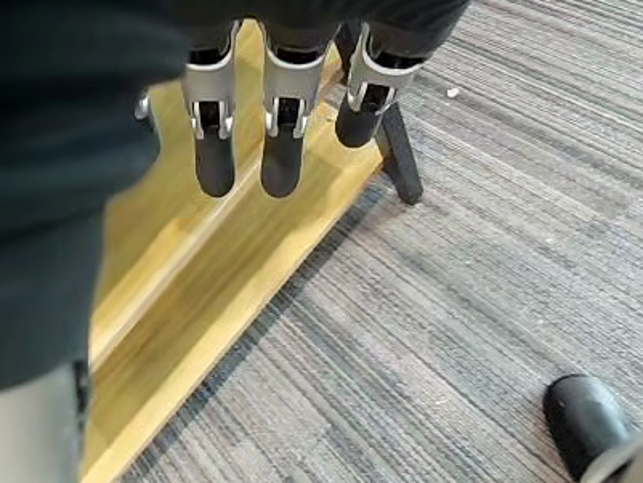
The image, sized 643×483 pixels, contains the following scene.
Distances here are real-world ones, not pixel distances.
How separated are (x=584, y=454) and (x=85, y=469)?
514 mm

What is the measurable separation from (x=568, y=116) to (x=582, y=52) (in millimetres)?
88

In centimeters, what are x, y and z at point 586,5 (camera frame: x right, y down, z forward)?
(32.4, -29.4, 63.4)

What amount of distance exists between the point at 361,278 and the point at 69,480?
0.564 m

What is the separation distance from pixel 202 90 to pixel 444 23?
0.072 meters

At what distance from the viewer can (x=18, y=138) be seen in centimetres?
4.2

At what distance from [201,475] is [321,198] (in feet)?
1.231

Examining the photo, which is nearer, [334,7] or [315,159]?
[334,7]

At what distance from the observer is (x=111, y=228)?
0.378 m

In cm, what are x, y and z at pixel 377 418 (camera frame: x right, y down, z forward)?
(6.0, 19.6, 57.3)

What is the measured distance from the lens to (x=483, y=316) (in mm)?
571

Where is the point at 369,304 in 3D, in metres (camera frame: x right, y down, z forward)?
(0.056, 0.074, 0.610)

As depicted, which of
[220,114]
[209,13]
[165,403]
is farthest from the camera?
[165,403]

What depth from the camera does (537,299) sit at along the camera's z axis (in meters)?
0.562

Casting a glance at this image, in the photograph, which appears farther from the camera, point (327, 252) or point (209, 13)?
point (327, 252)

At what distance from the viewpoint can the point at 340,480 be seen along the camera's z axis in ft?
1.860

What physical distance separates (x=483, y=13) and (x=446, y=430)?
0.526 m

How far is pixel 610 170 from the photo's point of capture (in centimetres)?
57.7

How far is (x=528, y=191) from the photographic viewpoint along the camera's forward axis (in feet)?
1.946

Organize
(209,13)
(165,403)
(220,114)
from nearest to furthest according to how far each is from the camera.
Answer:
(209,13) → (220,114) → (165,403)

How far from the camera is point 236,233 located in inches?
22.49

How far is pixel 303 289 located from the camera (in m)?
0.638

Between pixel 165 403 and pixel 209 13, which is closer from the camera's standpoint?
pixel 209 13
